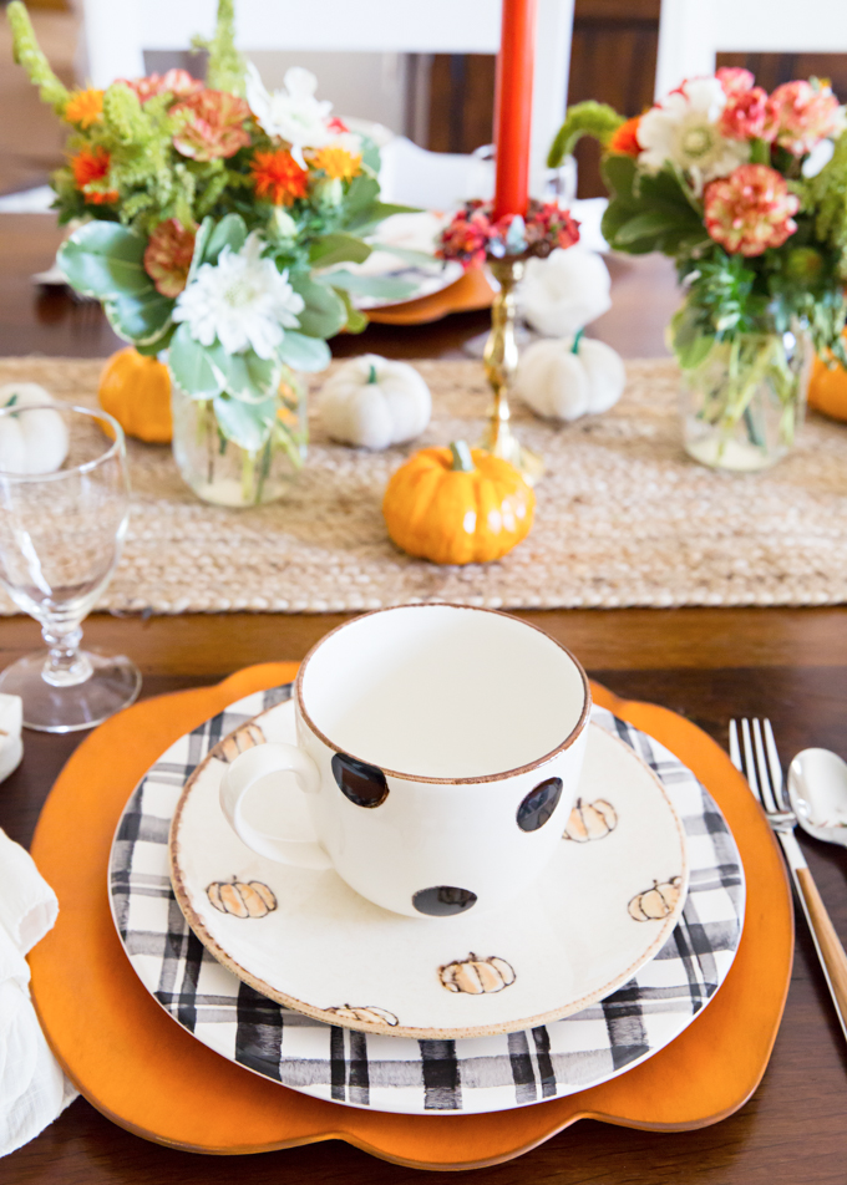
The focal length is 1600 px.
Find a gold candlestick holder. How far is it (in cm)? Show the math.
Position in the image: (505, 372)
Edges: (500, 260), (529, 484)
Size in pixels = sqrt((529 - 500)^2 + (484 - 260)^2) = 226 px
Physical size ≈ 15.8 cm
Depth = focal length * physical size / size in pixels = 1600 * 15.8 / 226 = 111.9 cm
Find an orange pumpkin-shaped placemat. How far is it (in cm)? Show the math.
Position in the image: (279, 1117)
Edges: (36, 955), (777, 1017)
Size in pixels = sqrt((777 - 36)^2 + (1017 - 955)^2) = 744 px
Physical size ≈ 29.5 cm
Depth = focal length * physical size / size in pixels = 1600 * 29.5 / 744 = 63.4 cm
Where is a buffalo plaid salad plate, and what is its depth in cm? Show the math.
Position in the image: (424, 1058)
Edges: (125, 949), (723, 978)
Size in pixels = sqrt((723 - 125)^2 + (978 - 949)^2) = 599 px
Physical size ≈ 23.4 cm
Depth = focal length * physical size / size in pixels = 1600 * 23.4 / 599 = 62.5 cm
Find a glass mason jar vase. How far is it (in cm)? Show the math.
Position in the image: (746, 397)
Edges: (701, 463), (797, 323)
Size in pixels = sqrt((797 - 701)^2 + (463 - 323)^2) = 170 px
Physical size ≈ 12.1 cm
Depth = focal length * physical size / size in pixels = 1600 * 12.1 / 170 = 113.9 cm
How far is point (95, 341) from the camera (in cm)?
131.6
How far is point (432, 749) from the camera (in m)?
0.739
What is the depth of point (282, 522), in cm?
106.7
